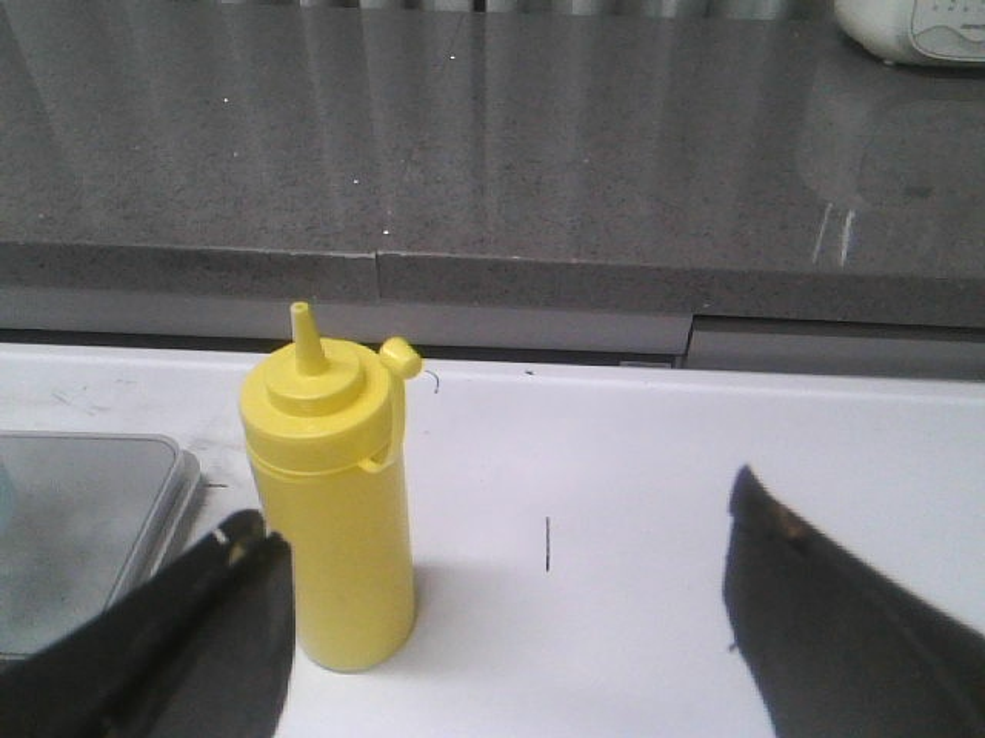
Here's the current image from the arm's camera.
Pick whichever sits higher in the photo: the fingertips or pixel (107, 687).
the fingertips
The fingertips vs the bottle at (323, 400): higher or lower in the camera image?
lower
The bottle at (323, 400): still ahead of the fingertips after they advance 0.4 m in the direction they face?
no
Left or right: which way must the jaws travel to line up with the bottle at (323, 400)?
left
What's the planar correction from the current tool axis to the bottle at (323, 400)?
0.065 m to the left; 0.045 m down
